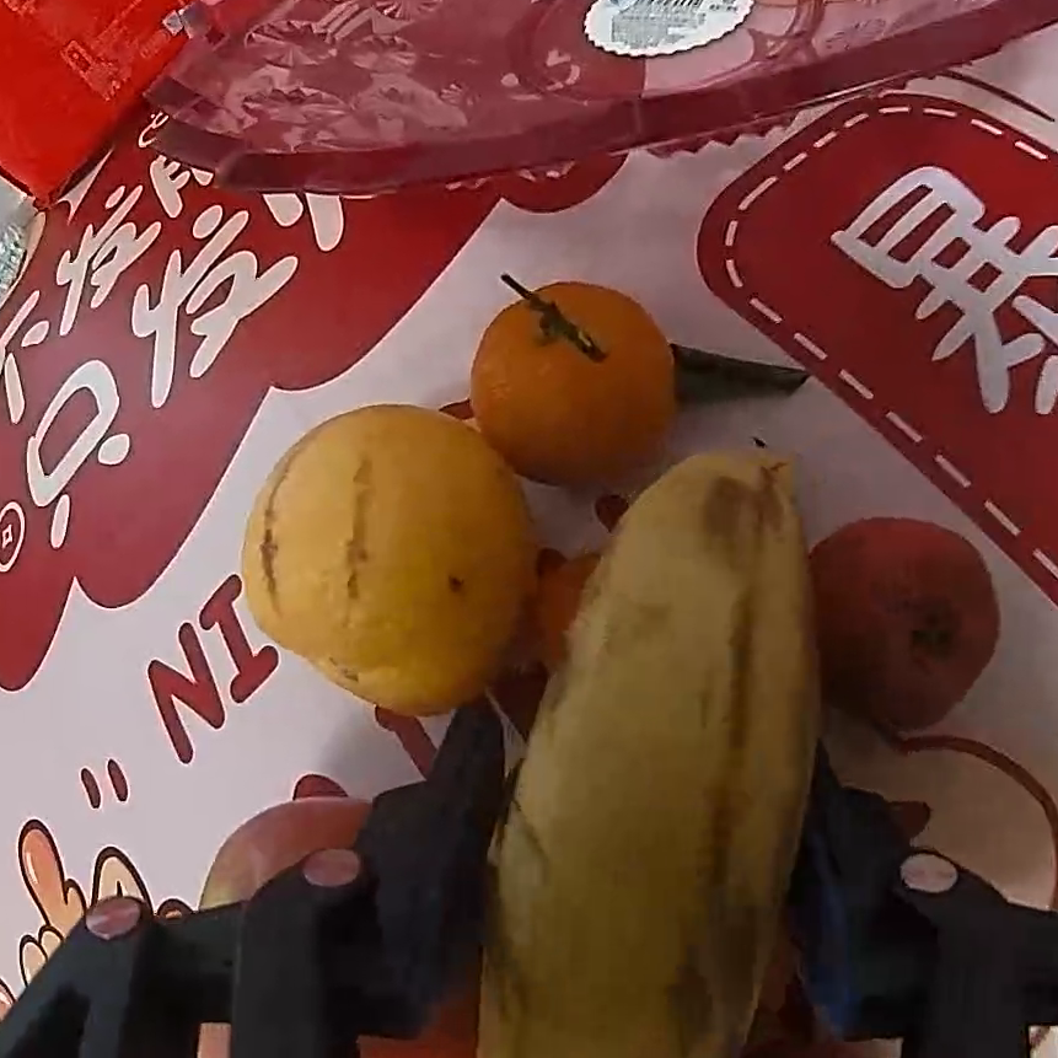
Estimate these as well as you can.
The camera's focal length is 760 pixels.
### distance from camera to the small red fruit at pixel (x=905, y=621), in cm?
About 10.6cm

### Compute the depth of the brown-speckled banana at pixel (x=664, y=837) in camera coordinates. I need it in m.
About 0.074m

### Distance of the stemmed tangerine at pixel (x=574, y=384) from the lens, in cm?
About 12.7cm

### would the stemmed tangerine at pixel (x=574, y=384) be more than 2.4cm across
Yes

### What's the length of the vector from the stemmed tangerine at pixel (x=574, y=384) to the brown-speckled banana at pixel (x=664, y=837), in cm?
About 8.0cm

